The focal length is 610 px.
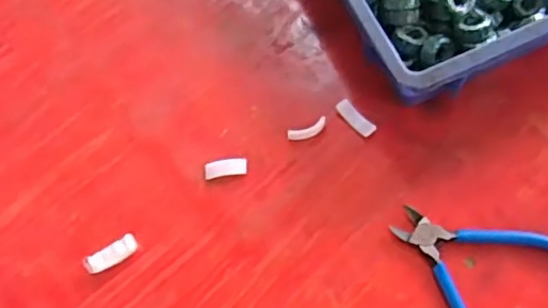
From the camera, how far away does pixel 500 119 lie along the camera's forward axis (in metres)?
0.519

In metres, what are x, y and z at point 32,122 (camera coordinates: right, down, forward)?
(-0.202, -0.029, 0.555)

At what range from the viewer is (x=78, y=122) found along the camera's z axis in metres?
0.553

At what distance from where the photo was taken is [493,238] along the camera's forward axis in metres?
0.473

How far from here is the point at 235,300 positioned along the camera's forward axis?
481mm

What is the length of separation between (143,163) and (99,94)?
3.15 inches

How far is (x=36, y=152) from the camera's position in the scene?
1.786 ft

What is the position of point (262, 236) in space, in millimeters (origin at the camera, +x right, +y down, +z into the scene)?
(-6, 65, 497)

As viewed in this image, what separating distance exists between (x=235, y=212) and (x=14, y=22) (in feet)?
0.929

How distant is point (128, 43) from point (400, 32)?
0.819 feet

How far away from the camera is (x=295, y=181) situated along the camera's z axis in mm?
508

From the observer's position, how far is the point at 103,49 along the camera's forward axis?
578mm

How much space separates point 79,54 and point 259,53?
0.163 metres

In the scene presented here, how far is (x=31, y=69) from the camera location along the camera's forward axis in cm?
57.7

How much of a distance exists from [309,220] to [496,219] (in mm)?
153

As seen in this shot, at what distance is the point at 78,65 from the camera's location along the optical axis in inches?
22.63

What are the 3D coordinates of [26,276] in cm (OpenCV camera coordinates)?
(-18.6, 9.2, 50.6)
